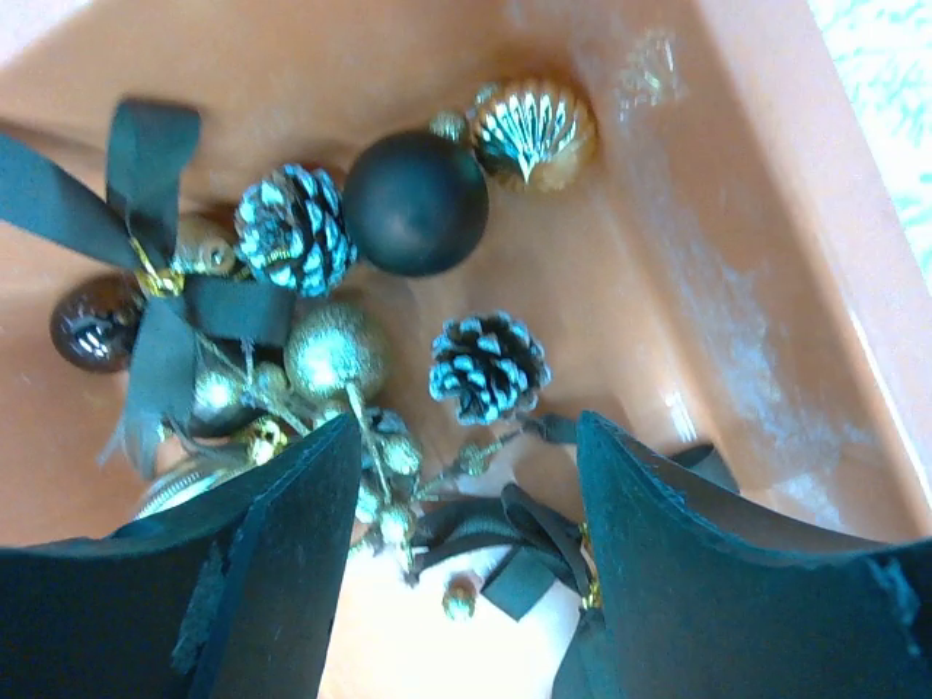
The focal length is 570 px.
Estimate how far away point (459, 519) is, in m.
0.23
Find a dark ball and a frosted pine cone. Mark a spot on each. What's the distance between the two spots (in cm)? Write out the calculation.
Dark ball: at (415, 204), depth ≈ 17.1 cm
Frosted pine cone: at (488, 360), depth ≈ 18.5 cm
Difference in the image plane ≈ 5.2 cm
Depth difference = 18.5 - 17.1 = 1.4 cm
Distance = √(difference in the image plane² + depth difference²) = √(5.2² + 1.4²) = 5.4 cm
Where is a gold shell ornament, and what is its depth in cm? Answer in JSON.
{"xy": [532, 131], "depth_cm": 17.4}
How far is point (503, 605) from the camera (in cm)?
22.7
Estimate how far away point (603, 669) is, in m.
0.21
